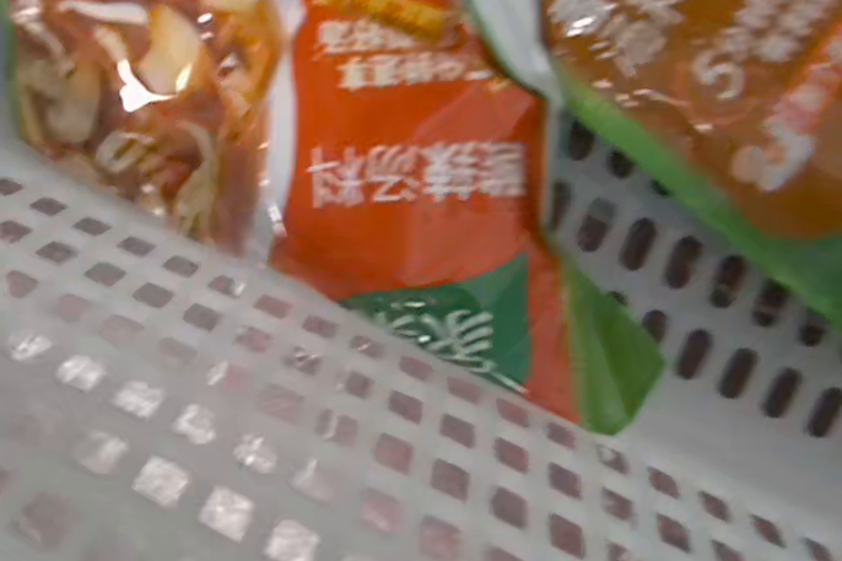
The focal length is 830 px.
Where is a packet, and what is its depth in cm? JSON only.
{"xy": [255, 75], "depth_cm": 16.0}
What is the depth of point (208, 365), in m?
0.138
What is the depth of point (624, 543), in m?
0.138
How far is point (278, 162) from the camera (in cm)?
16.2
